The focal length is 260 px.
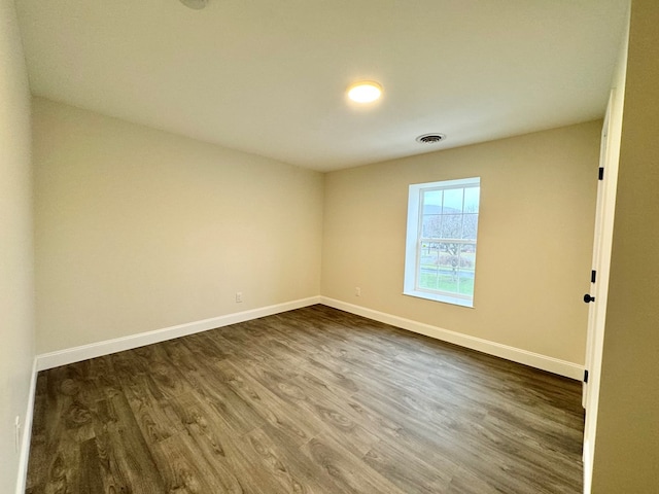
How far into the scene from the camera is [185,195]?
10.1 ft

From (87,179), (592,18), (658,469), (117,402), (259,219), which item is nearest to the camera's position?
(658,469)

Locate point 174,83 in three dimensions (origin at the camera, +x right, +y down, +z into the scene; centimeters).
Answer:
(-113, -119, 192)

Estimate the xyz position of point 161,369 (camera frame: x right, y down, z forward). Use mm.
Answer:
(-1522, 1113, 2381)

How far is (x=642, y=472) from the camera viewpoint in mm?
1054

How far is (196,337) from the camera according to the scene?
3.12m

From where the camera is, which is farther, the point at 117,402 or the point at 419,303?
the point at 419,303

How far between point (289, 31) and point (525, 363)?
3.43 m

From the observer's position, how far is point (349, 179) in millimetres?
4242

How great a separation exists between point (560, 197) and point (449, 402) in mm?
2125

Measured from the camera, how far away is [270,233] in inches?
156

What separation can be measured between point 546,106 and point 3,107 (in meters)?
3.23

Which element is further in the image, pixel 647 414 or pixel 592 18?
pixel 592 18

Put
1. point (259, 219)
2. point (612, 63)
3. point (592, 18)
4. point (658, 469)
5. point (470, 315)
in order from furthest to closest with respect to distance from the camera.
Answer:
point (259, 219), point (470, 315), point (612, 63), point (592, 18), point (658, 469)

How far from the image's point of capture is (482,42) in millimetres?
1439

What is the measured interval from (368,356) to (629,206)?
2296 mm

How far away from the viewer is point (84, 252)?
8.10ft

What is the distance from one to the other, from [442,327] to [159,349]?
323 centimetres

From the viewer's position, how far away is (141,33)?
145 cm

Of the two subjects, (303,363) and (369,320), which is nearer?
(303,363)

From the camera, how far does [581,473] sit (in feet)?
4.71

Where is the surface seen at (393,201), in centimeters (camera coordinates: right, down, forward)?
(91, -64, 370)

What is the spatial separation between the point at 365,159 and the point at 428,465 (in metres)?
3.33
